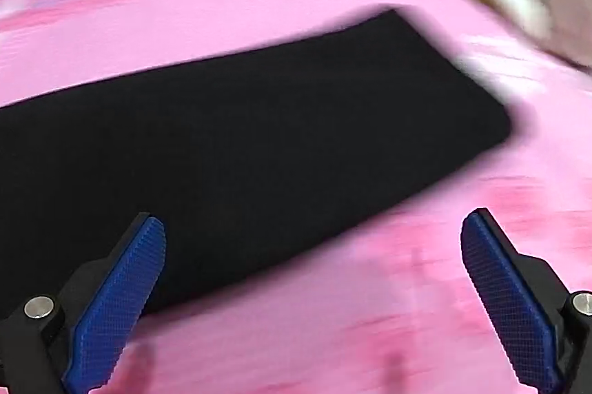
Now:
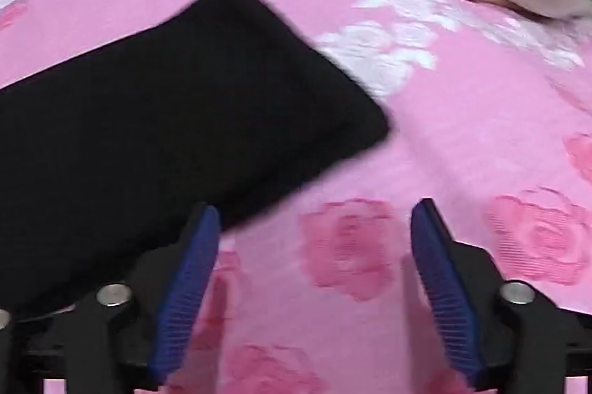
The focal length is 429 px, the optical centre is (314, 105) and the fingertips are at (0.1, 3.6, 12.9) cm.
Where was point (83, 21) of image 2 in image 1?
[214, 15]
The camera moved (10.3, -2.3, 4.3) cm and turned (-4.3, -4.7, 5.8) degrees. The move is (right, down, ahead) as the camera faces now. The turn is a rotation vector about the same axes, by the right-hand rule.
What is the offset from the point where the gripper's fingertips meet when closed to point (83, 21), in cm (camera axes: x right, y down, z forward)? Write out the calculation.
In image 1: (214, 15)
Lens distortion: too large to triangulate
Estimated depth ≈ 25.7 cm
Right of the camera ≈ -15.7 cm
Down from the camera ≈ -5.7 cm
From the fingertips = (right, down, depth) − fingertips = (-15.7, -5.7, 25.7) − (0.1, 3.6, 12.9) = (-15.8, -9.3, 12.8) cm
Between the fingers? no
